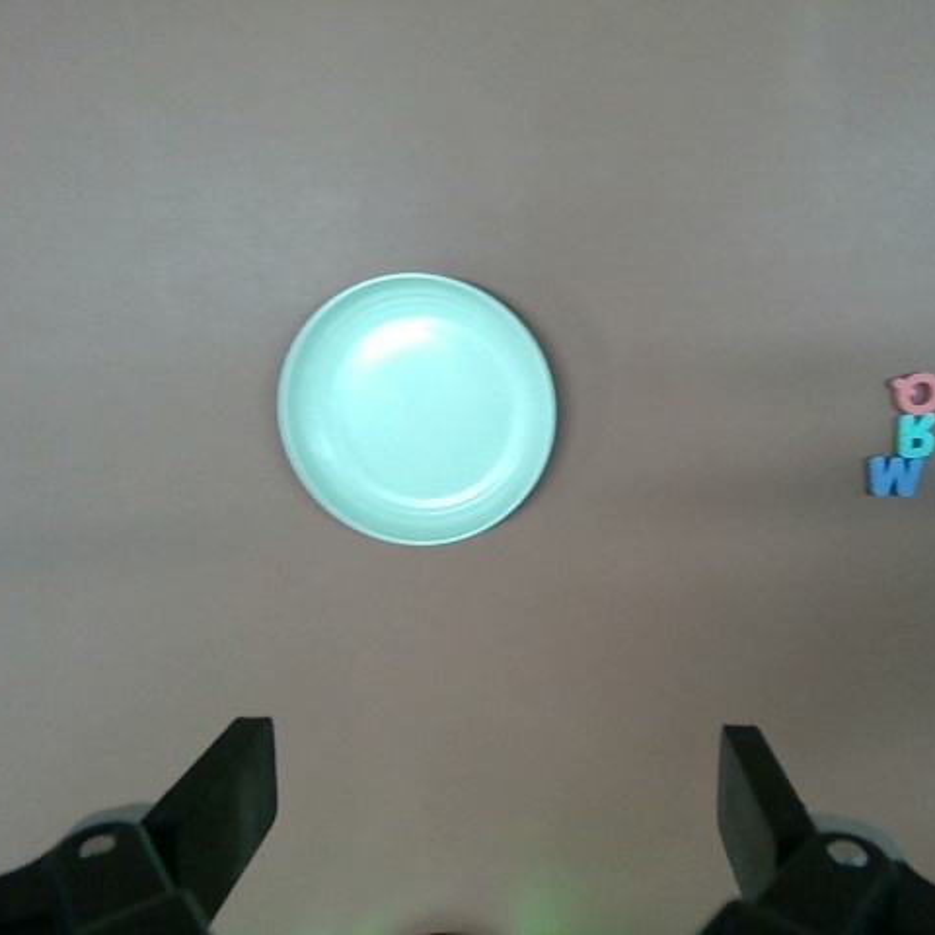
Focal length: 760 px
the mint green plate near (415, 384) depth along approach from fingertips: 0.411 meters
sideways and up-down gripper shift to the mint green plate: Left by 0.088 meters, up by 0.095 meters
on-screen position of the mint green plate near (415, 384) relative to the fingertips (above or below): Above
